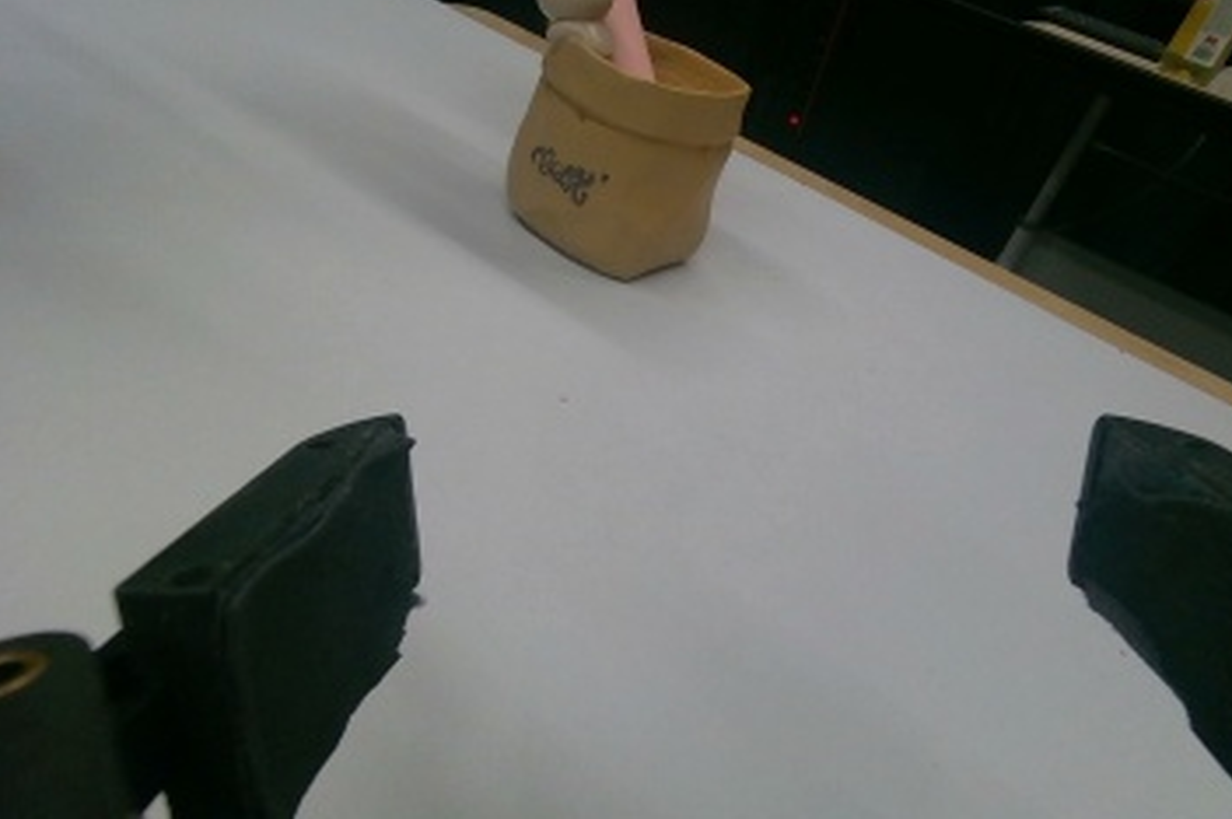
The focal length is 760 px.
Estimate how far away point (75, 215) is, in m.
0.237
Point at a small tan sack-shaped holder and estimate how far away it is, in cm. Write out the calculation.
Location: (624, 145)
Opposite edges: (522, 119), (714, 184)
Size in the image = √((714 - 522)² + (184 - 119)²) = 203 px
True size ≈ 7.8 cm
Depth = focal length · true size / size in the image = 760 · 7.8 / 203 = 29.2 cm
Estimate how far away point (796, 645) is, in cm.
18.2
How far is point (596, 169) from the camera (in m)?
0.277
